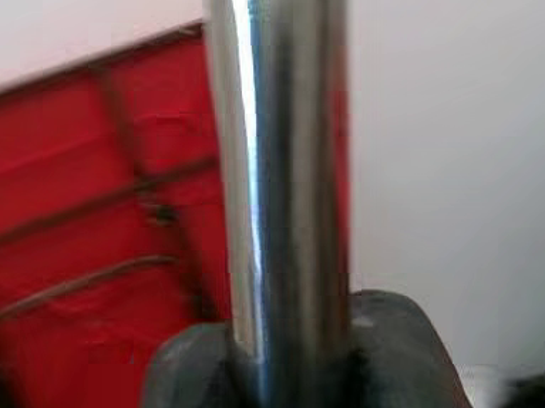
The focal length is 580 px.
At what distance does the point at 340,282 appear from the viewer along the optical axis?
2.88 inches

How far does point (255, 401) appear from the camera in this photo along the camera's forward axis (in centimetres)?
7.4

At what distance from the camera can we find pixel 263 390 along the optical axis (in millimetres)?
73

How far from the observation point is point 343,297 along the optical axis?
0.074m

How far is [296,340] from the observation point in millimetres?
71

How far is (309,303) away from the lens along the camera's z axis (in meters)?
0.071
